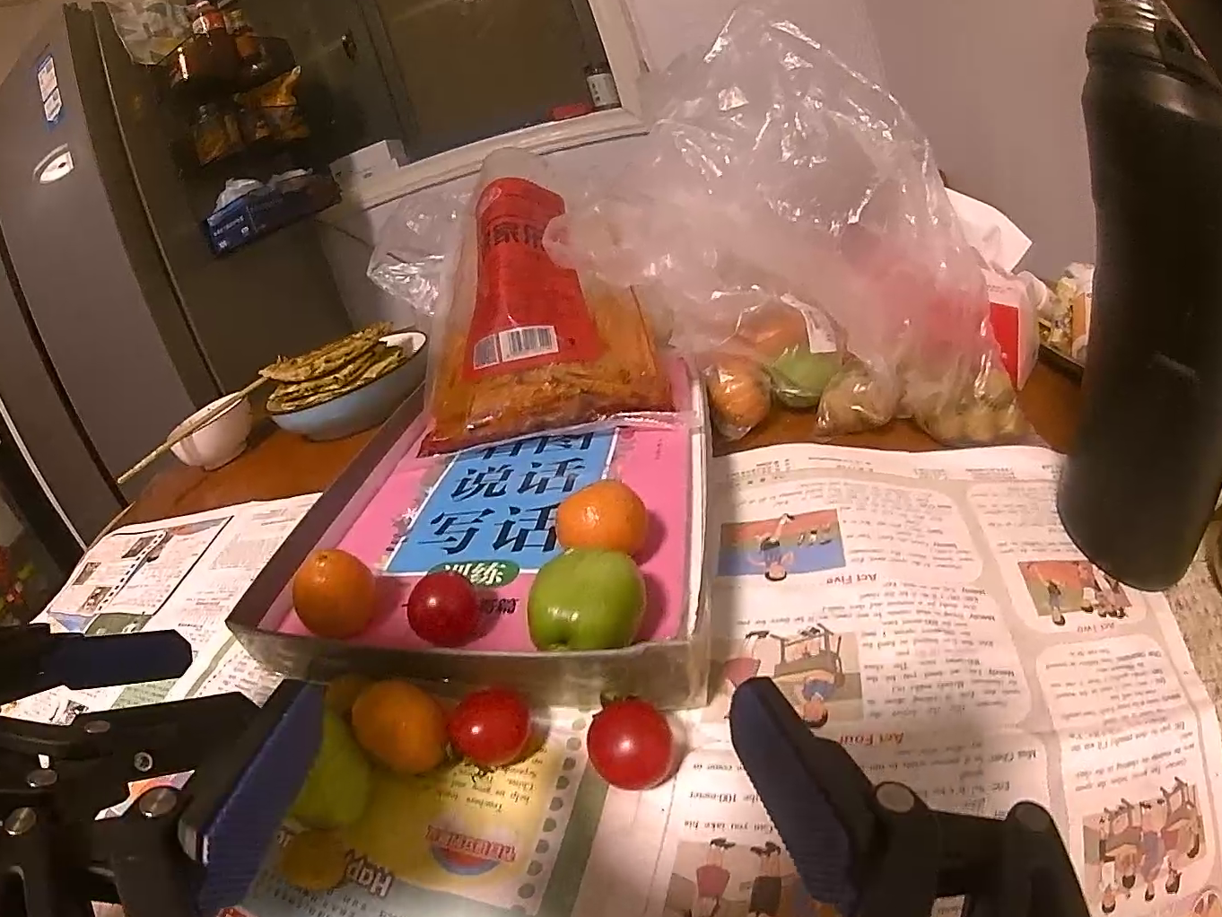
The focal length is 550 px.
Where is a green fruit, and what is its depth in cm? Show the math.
Pixel: (588, 594)
Opposite edges: (528, 599), (645, 599)
Size in pixels = 645 - 528 = 117 px
Real size ≈ 4.3 cm
Depth = focal length × real size / size in pixels = 550 × 4.3 / 117 = 20.2 cm
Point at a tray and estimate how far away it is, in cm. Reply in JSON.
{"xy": [667, 671], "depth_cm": 17.7}
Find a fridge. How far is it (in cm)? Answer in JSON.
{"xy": [109, 323], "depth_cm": 79.5}
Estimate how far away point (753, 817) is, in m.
0.152
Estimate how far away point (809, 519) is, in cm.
24.8
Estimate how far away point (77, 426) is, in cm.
99.4
